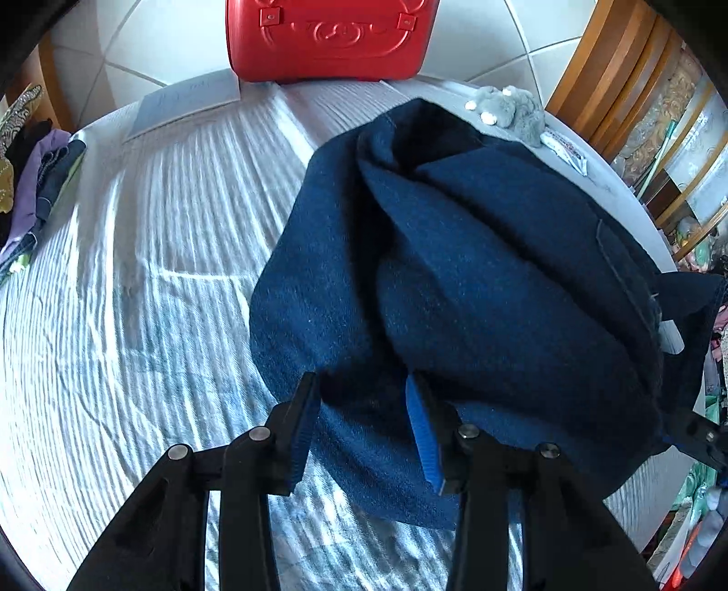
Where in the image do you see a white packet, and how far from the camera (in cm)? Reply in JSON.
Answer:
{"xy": [567, 152], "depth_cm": 33.0}

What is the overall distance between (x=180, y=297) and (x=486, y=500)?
190 millimetres

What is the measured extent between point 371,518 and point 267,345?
0.11 meters

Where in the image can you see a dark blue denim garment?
[478, 272]

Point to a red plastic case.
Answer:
[331,36]

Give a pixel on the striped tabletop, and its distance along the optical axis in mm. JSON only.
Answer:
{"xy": [136, 296], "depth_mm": 150}

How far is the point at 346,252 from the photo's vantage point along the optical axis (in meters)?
0.13

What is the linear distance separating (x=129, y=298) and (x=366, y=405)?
0.577 feet

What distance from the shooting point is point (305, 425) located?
0.09 metres

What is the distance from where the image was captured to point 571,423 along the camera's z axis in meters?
0.10

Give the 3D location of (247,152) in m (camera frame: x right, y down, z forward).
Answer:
(-0.110, -0.148, 0.222)

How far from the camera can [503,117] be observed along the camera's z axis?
1.029 feet

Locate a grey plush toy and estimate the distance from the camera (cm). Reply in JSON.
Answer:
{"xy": [509, 111], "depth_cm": 30.6}

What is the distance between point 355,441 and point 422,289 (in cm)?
7.9

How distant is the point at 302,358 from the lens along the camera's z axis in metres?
0.13

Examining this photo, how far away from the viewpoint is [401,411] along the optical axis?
125mm

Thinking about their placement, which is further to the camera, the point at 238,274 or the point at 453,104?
the point at 453,104

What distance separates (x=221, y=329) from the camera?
0.500 ft

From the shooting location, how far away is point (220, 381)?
0.14m

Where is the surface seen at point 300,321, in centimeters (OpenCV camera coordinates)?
(-3.0, 0.6, 13.3)

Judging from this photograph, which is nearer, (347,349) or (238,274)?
(347,349)
